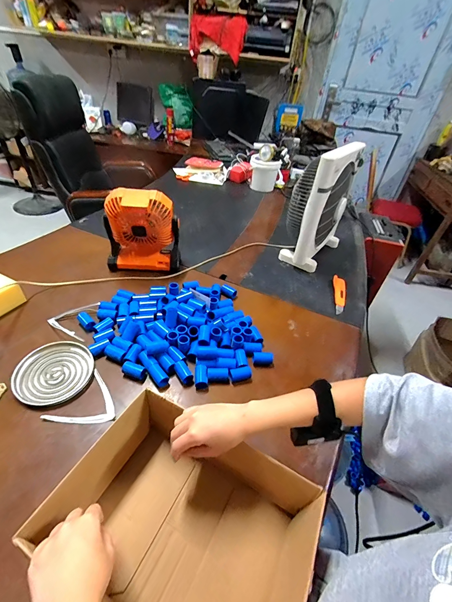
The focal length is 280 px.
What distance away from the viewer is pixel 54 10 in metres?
1.927

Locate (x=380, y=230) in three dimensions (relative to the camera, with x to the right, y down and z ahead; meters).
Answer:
(0.728, -0.332, 1.338)

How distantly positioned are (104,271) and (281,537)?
2.578 ft

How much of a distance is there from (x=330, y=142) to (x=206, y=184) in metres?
0.838

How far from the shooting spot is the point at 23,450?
0.484m

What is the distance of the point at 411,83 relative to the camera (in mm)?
1629

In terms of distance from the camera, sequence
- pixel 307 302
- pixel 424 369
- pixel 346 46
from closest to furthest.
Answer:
pixel 307 302 → pixel 424 369 → pixel 346 46

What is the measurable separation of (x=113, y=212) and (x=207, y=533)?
725 mm

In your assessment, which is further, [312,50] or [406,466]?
[312,50]

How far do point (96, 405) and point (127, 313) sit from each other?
24.0 centimetres

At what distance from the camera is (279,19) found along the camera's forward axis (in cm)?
164.4

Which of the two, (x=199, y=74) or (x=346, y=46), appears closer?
(x=346, y=46)

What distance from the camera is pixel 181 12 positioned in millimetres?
1742

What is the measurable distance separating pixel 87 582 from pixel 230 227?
3.845 ft

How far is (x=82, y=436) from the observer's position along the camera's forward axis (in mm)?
507

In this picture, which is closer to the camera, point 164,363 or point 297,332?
point 164,363

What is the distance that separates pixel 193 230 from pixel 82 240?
40.4 centimetres

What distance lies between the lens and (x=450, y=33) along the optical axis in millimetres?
1165

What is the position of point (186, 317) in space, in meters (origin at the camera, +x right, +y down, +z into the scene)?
(-0.097, 0.041, 0.702)

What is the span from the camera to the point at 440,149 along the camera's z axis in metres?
1.958

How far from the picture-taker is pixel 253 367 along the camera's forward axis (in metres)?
0.647

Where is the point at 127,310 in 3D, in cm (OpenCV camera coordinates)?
(-25.4, 2.3, 73.0)

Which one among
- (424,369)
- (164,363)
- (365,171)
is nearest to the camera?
(164,363)
